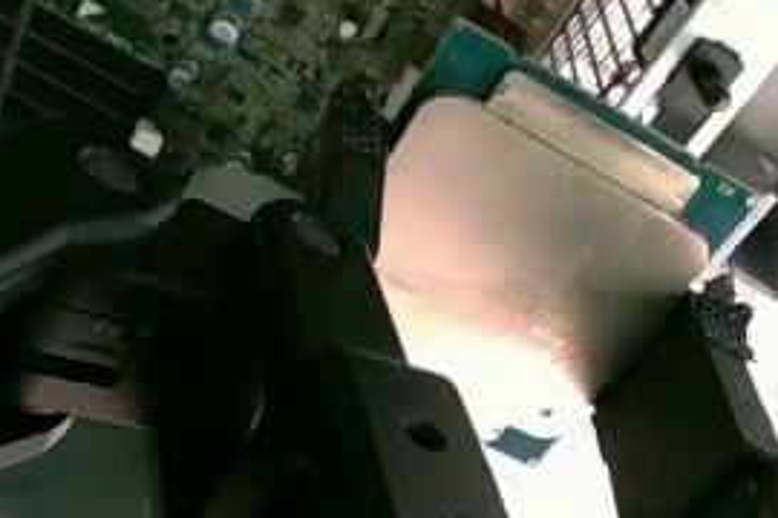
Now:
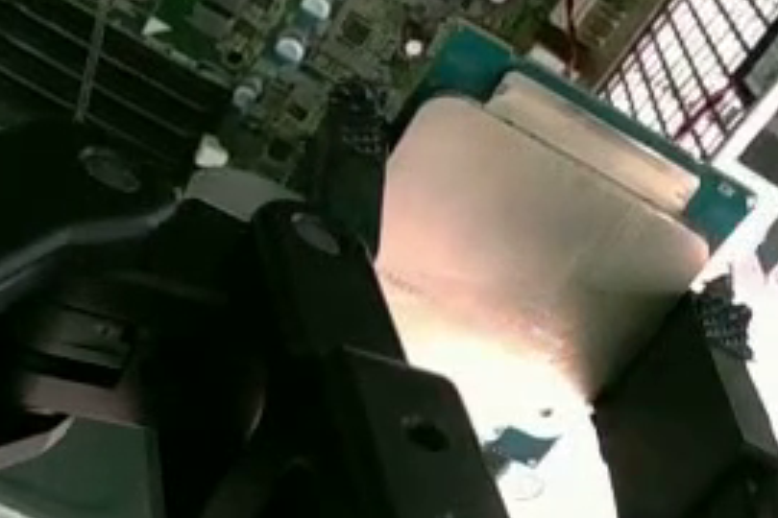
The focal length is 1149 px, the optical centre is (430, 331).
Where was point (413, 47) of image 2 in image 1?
[347, 29]
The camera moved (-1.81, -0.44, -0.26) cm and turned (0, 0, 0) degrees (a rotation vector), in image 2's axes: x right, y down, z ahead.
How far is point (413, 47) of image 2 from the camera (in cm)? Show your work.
Same point in image 1: (347, 29)
Lens distortion: small
Corrected for the turn = (347, 29) rotated by (0, 0, 0) degrees = (347, 29)
Shift in x = 347 − 413 = -66 px
Pixels from centre = 347 − 430 = -83 px
Depth = (focal length × move right − pixels from centre × move ahead) / shift = (1149 × (-1.81) − (-83) × (-0.26)) / (-66) = (-2079.69 − 21.58) / (-66) = -2101.27 / (-66) = 31.8 cm
